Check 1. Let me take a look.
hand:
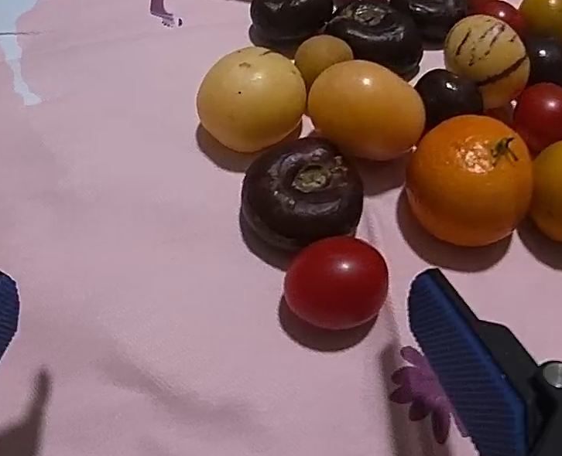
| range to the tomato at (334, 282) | 13.5cm. |
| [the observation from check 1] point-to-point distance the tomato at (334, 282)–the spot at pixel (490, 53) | 11.5cm. |
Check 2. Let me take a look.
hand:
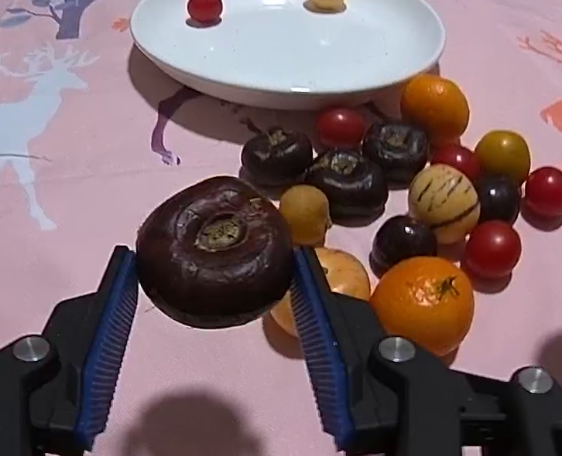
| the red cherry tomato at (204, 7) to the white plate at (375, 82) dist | 18.7cm. |
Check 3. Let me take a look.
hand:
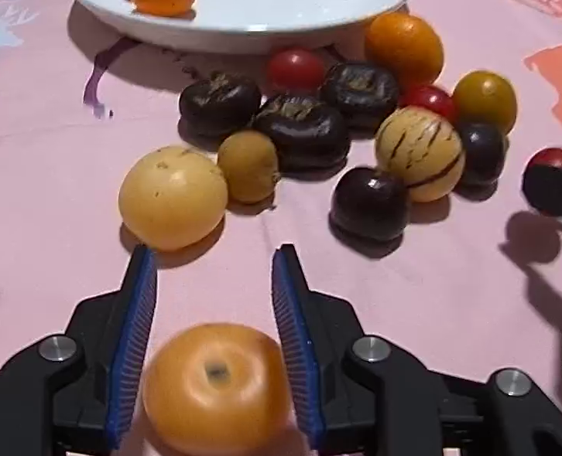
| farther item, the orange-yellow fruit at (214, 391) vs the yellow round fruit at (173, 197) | The yellow round fruit. |
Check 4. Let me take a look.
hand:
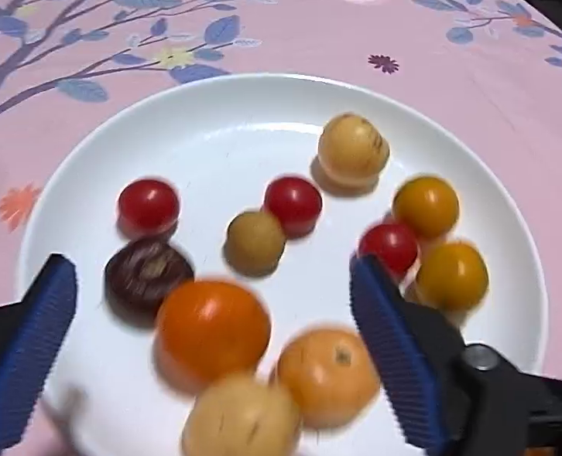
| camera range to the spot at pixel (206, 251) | 24.4cm. |
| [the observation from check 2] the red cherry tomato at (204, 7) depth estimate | 37.8cm. |
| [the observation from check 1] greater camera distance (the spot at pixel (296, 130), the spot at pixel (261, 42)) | The spot at pixel (261, 42). |
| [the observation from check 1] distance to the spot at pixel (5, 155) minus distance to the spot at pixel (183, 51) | -3.5cm. |
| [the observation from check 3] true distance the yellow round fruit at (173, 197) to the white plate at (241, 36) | 11.1cm. |
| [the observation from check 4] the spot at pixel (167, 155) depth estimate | 26.7cm. |
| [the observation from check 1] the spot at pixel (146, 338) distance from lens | 14.8cm. |
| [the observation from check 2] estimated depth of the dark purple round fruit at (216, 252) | 11.8cm. |
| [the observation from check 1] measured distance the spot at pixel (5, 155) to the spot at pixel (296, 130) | 13.0cm. |
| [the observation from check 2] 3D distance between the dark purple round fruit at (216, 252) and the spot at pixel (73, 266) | 14.3cm. |
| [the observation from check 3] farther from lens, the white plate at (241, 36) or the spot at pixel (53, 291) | The white plate at (241, 36). |
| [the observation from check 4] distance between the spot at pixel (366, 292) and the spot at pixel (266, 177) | 17.3cm. |
